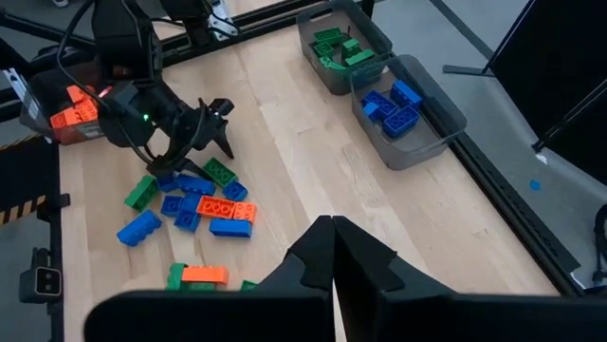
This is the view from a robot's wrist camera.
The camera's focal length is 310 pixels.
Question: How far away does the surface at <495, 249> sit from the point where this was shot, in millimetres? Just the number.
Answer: 491

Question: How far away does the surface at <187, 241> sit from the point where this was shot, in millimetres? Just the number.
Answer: 526

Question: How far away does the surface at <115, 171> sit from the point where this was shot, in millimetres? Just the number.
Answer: 601

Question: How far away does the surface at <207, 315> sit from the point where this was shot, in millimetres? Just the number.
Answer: 35

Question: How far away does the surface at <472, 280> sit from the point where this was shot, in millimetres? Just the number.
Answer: 472

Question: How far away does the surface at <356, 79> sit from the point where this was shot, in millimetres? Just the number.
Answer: 597

